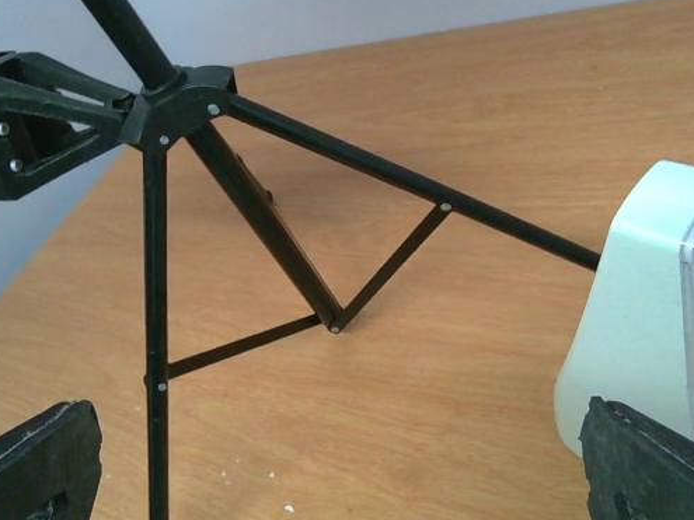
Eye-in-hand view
relative depth point (225, 222) wrt the metronome near (655, 310) ... 0.432 m
relative depth point (345, 381) wrt point (621, 485) ... 0.352 m
relative depth point (611, 98) wrt point (115, 498) ... 0.068 m
point (368, 248) distance to camera ... 0.519 m
depth to point (582, 98) ... 0.533 m
